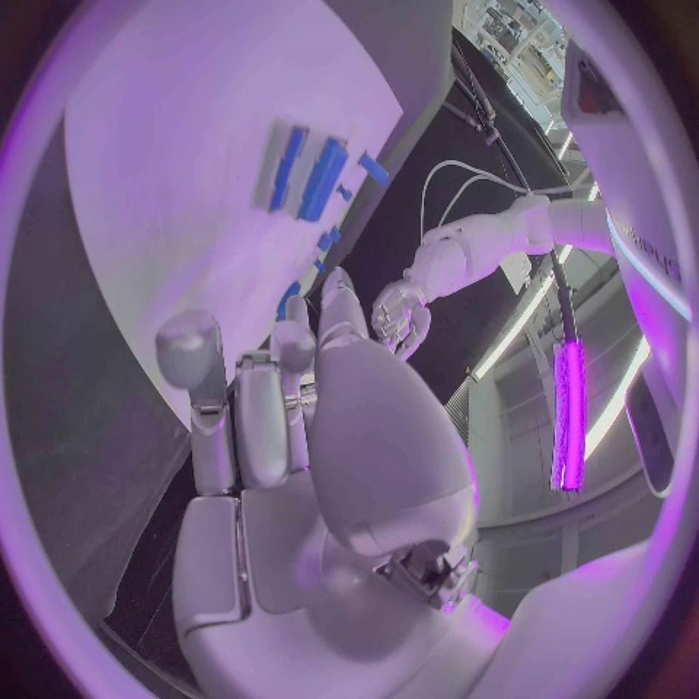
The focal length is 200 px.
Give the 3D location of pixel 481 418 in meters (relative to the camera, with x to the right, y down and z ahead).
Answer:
(1.604, 0.654, 1.880)

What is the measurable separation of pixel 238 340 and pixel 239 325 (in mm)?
27

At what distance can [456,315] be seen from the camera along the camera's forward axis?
1058 millimetres

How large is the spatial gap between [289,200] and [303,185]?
0.015m

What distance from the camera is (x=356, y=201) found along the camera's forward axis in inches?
15.48

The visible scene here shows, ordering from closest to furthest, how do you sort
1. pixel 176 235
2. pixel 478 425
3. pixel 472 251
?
pixel 176 235 < pixel 472 251 < pixel 478 425

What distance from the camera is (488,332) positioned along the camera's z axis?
103.6 centimetres

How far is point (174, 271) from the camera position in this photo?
0.276 feet

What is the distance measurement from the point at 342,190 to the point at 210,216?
0.184 m

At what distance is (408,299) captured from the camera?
0.366 m

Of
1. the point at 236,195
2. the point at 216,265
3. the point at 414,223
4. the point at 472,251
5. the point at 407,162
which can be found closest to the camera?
the point at 236,195

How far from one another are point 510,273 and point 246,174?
1.372 m

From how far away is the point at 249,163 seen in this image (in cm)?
8.9

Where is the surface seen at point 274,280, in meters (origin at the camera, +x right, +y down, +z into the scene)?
(-0.091, -0.073, 0.247)

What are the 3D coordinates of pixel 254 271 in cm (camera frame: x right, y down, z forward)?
(-8.9, -6.1, 17.9)

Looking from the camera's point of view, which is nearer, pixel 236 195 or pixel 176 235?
pixel 176 235

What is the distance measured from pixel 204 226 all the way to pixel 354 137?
18.1cm

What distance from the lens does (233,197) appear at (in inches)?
3.75

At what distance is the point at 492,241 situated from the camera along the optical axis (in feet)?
1.036

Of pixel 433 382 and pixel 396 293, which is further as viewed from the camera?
pixel 433 382

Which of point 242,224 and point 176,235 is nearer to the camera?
point 176,235

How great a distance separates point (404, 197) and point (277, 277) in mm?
650

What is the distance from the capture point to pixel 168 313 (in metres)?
0.096
